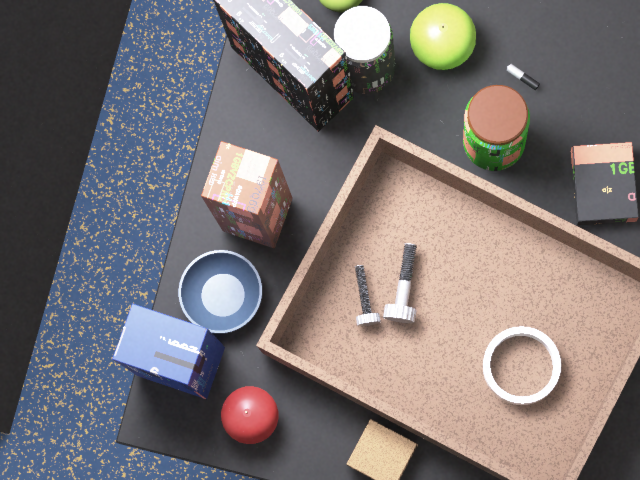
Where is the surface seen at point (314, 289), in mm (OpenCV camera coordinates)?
(-7, 60, 2164)

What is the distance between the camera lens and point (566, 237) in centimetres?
211.4

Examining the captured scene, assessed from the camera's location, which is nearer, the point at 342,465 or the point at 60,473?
the point at 342,465

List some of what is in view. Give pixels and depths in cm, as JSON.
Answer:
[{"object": "bolt", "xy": [364, 300], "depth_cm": 213.8}]

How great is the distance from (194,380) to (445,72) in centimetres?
51.0

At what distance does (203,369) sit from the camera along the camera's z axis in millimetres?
2056

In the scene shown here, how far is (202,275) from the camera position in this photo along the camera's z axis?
85.42 inches

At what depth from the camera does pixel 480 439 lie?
211.7cm

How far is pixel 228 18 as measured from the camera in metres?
2.061

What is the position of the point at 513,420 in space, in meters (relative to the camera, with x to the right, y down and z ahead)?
(0.231, 0.216, 2.119)

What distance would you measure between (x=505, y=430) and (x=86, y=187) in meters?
1.067

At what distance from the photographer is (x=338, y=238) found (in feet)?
7.132

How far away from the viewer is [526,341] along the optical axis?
2.135 meters

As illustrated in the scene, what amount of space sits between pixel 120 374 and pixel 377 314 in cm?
84.9

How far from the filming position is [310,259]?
2098 mm

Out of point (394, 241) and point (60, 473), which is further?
point (60, 473)

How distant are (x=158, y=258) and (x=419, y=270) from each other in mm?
840
